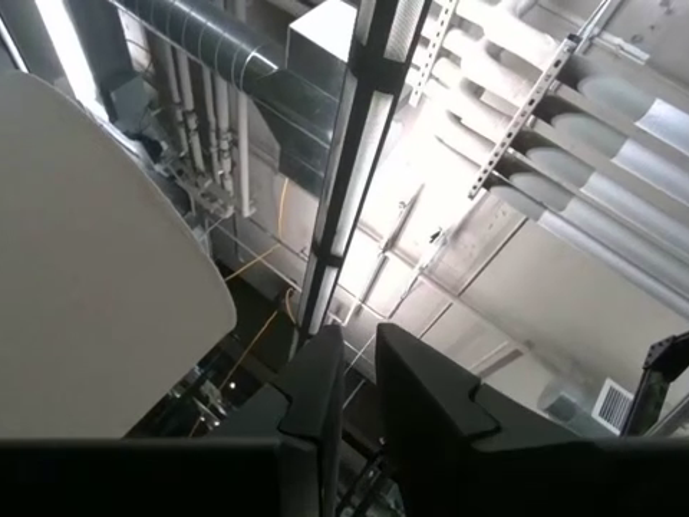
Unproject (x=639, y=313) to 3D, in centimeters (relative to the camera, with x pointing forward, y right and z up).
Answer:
(227.5, 140.4, -26.5)

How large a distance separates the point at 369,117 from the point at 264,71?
822 mm

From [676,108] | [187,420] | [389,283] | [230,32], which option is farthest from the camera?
[187,420]

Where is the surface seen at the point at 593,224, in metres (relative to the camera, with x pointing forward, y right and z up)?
(1.667, 0.868, 0.118)

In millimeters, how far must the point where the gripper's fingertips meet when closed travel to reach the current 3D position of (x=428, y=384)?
36

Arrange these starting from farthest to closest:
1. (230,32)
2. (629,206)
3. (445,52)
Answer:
(230,32), (445,52), (629,206)

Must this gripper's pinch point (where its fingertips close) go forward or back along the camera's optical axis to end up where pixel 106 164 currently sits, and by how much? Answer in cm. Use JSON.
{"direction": "forward", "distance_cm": 4.2}

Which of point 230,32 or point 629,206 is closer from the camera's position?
point 629,206

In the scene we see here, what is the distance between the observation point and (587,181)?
1593 millimetres

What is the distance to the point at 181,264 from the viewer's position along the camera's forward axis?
0.18 m

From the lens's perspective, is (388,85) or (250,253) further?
(250,253)

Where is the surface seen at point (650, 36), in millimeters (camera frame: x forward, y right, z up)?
(1490, 951, 690)

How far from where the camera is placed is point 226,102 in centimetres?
325.8

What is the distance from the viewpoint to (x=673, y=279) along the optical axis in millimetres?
1592

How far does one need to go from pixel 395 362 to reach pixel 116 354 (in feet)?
0.44

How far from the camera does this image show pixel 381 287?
11.829 ft

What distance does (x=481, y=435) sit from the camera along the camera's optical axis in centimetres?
5.9

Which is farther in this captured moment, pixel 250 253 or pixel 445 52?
pixel 250 253

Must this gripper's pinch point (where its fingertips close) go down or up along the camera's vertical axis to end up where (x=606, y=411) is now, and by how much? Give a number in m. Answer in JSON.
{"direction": "down", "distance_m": 0.799}

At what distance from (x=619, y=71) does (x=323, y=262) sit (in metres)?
1.60

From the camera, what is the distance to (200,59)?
239.1 cm

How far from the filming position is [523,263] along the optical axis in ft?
8.43

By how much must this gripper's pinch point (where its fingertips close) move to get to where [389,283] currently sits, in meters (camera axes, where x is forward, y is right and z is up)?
(3.398, 0.326, -0.169)

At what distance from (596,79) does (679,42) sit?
34.6cm

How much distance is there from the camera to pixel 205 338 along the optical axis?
20.9cm

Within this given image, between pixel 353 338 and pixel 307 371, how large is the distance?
4.34 metres

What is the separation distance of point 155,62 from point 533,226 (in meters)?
2.94
